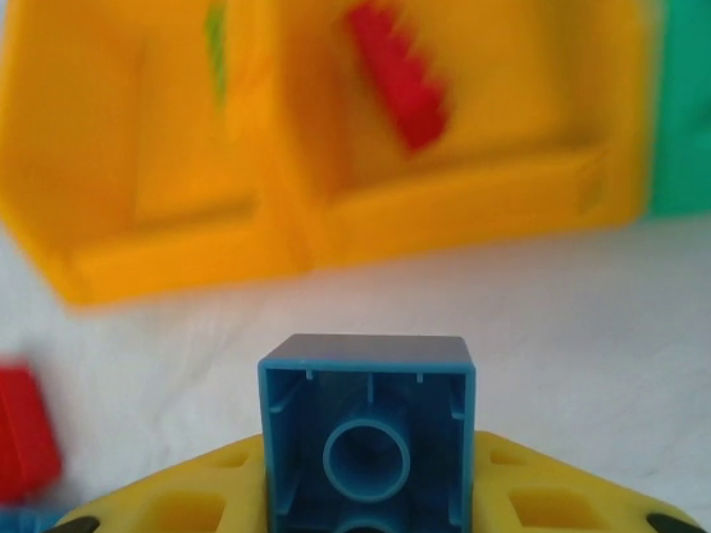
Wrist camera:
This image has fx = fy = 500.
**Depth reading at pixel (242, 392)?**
22.6 centimetres

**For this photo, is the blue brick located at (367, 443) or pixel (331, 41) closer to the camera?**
The blue brick located at (367, 443)

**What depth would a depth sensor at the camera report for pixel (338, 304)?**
22.3 centimetres

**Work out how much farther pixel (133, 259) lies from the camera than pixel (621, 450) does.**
3.4 centimetres

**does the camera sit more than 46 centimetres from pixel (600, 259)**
No

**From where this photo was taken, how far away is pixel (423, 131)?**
21.4 centimetres

